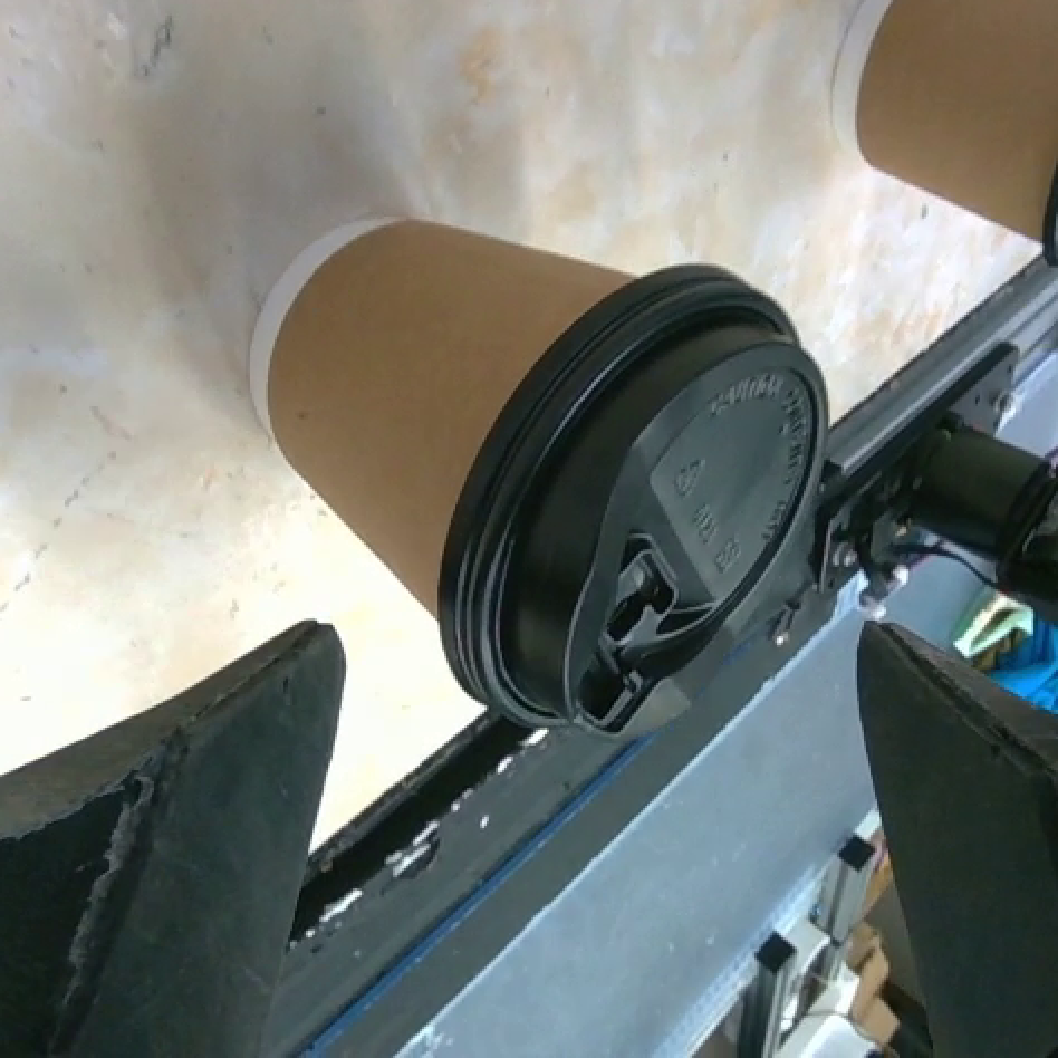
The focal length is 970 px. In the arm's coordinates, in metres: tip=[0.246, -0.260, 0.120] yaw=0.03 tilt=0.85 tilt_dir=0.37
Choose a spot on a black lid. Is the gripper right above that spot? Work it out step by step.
Black lid: at (641, 478)
Where the gripper would land: (564, 626)
Offset right in the picture ≈ 0.017 m
Offset up in the picture ≈ 0.022 m
Picture right, in the arm's axes = (cos(yaw), sin(yaw)) = (cos(0.03), sin(0.03)) = (1.000, 0.030)
Picture up, in the arm's axes = (-sin(yaw), cos(yaw)) = (-0.030, 1.000)
Move = offset right · picture right + offset up · picture up = 0.017 · (1.000, 0.030) + 0.022 · (-0.030, 1.000) = (0.016, 0.023) m
New position = tip + move = (0.246, -0.260) + (0.016, 0.023) = (0.262, -0.237) m
Length of the move = √(0.016² + 0.023²) = 0.028 m
Lined up (within 0.02 m)? 0.028 ≥ 0.02, so no
